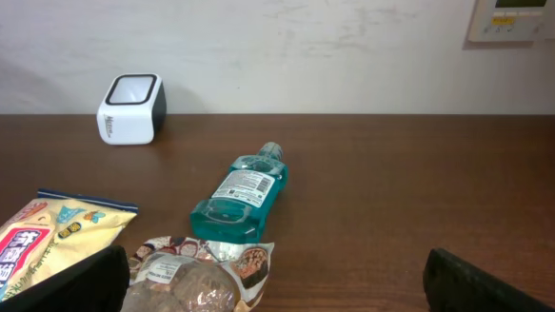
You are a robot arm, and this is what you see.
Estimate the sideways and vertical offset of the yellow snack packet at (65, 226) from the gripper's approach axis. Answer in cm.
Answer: left 20.5 cm, down 12.1 cm
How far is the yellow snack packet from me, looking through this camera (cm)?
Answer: roughly 29.7 cm
